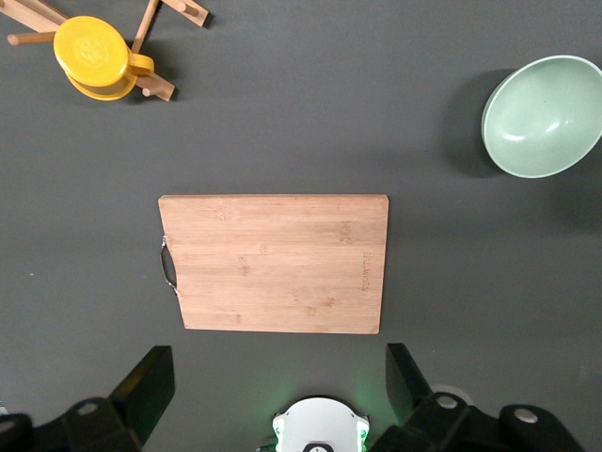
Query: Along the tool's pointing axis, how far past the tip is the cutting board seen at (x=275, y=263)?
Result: 39.4 cm.
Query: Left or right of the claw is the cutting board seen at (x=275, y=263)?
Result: Left.
